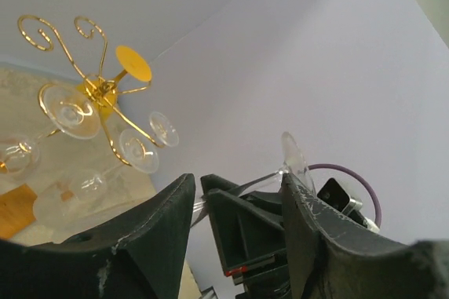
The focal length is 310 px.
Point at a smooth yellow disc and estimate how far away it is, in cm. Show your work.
Location: (131, 61)
Edge pixels: (117, 47), (150, 80)
Size in pixels = sqrt((150 - 117)^2 + (80 - 47)^2) = 47 px
True size: about 7.5 cm
Distance from the camera = focal length * true size / size in pixels = 310 * 7.5 / 47 = 49.5 cm
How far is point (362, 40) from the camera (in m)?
0.837
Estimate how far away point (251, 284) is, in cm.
30.5
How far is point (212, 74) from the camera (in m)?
0.970
